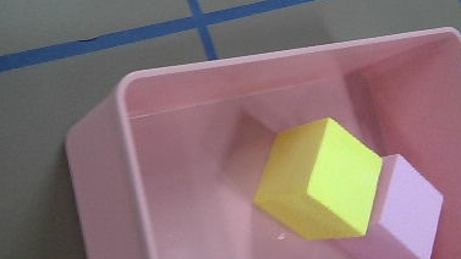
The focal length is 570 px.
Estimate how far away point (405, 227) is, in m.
0.427
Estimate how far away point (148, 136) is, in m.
0.392
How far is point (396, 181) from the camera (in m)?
0.436
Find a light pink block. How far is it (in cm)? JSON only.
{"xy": [399, 240], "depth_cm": 42.0}
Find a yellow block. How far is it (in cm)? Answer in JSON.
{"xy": [319, 177], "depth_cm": 39.4}
